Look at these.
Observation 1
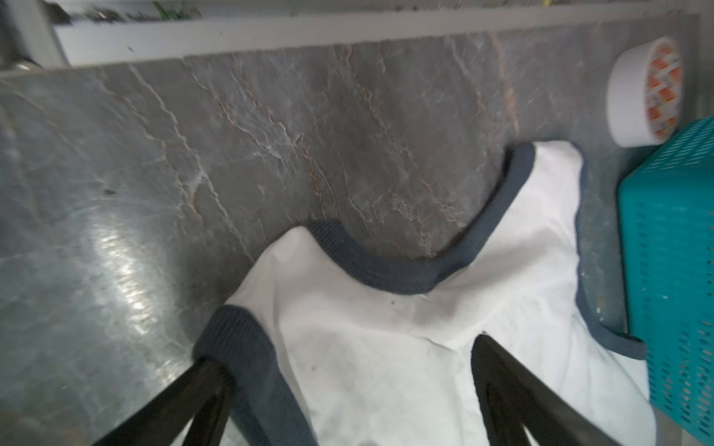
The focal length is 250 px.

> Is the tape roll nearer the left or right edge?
Right.
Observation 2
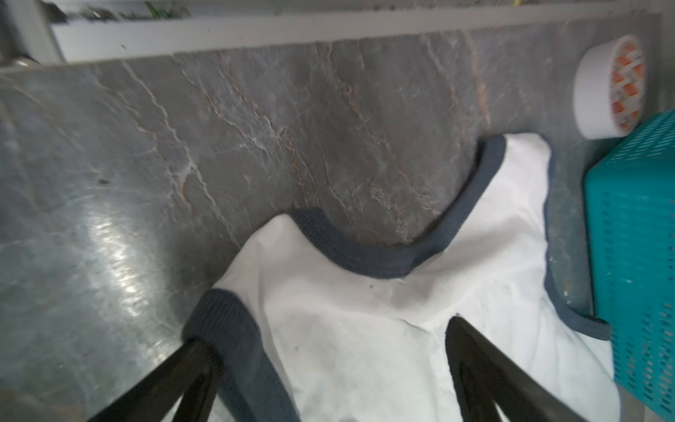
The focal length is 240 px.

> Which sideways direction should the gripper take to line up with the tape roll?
Right.
